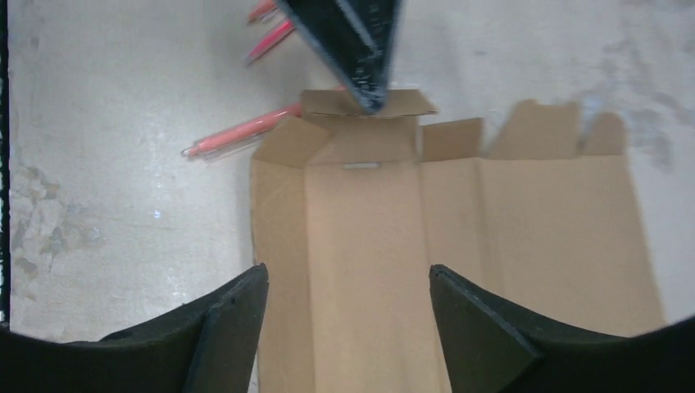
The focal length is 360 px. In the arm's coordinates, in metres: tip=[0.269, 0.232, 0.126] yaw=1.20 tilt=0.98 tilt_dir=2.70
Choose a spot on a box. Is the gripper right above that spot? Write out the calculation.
Box: at (382, 201)
Going straight down, the gripper lands at: (330, 288)
Gap right in the picture ≈ 0.039 m
Gap up in the picture ≈ 0.065 m
Picture right, in the arm's axes = (cos(yaw), sin(yaw)) = (cos(1.20), sin(1.20)) = (0.362, 0.932)
Picture up, in the arm's axes = (-sin(yaw), cos(yaw)) = (-0.932, 0.362)
Move = gap right * picture right + gap up * picture up = 0.039 * (0.362, 0.932) + 0.065 * (-0.932, 0.362) = (-0.046, 0.060) m
New position = tip + move = (0.269, 0.232) + (-0.046, 0.060) = (0.223, 0.292) m
Length of the move = sqrt((-0.046)^2 + 0.060^2) = 0.076 m
Lined up (within 0.02 m)? 0.076 >= 0.02, so no
